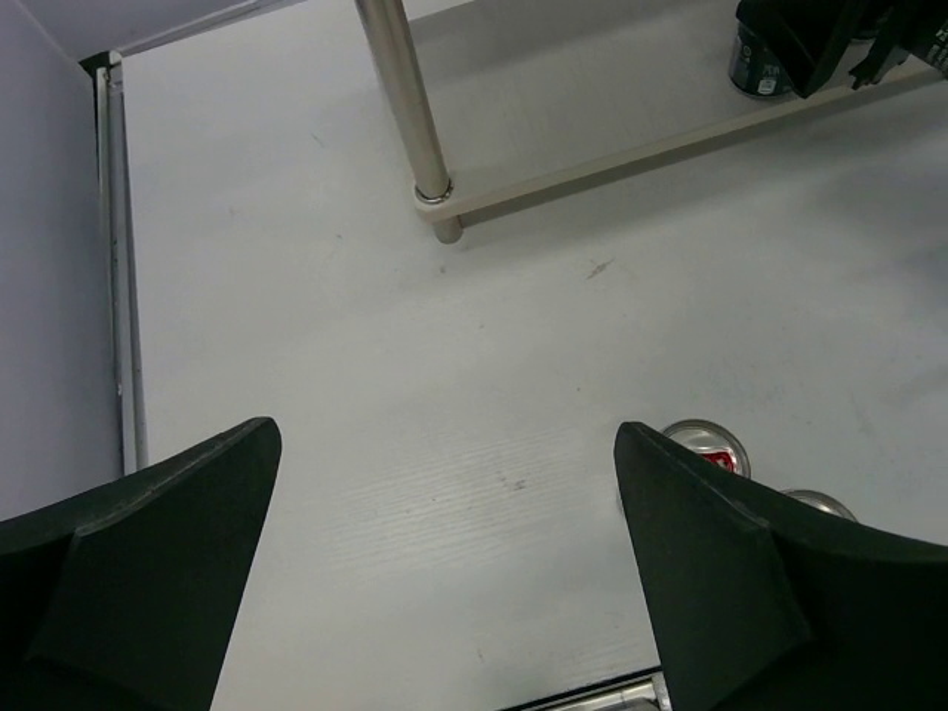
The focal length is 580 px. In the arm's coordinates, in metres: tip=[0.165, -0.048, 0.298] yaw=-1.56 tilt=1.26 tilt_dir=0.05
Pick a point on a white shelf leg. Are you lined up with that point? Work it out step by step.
White shelf leg: pixel (400, 89)
Where the gripper would land if lowered vertically: (507, 534)
Error right in the picture: about -0.046 m
Error up in the picture: about 0.233 m
Picture right, in the arm's axes = (cos(yaw), sin(yaw)) = (cos(-1.56), sin(-1.56)) = (0.011, -1.000)
Picture up, in the arm's axes = (-sin(yaw), cos(yaw)) = (1.000, 0.011)
Move = error right * picture right + error up * picture up = -0.046 * (0.011, -1.000) + 0.233 * (1.000, 0.011) = (0.232, 0.049) m
New position = tip + move = (0.165, -0.048) + (0.232, 0.049) = (0.397, 0.001) m
Length of the move = sqrt(0.232^2 + 0.049^2) = 0.237 m
Lined up (within 0.02 m)? 0.237 >= 0.02, so no
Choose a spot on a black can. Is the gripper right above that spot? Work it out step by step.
Black can: pixel (759, 74)
Where the gripper would land if lowered vertically: (507, 534)
Error right in the picture: about 0.193 m
Error up in the picture: about 0.306 m
Picture right, in the arm's axes = (cos(yaw), sin(yaw)) = (cos(-1.56), sin(-1.56)) = (0.011, -1.000)
Picture up, in the arm's axes = (-sin(yaw), cos(yaw)) = (1.000, 0.011)
Move = error right * picture right + error up * picture up = 0.193 * (0.011, -1.000) + 0.306 * (1.000, 0.011) = (0.308, -0.190) m
New position = tip + move = (0.165, -0.048) + (0.308, -0.190) = (0.473, -0.238) m
Length of the move = sqrt(0.308^2 + (-0.190)^2) = 0.362 m
Lined up (within 0.02 m)? 0.362 >= 0.02, so no
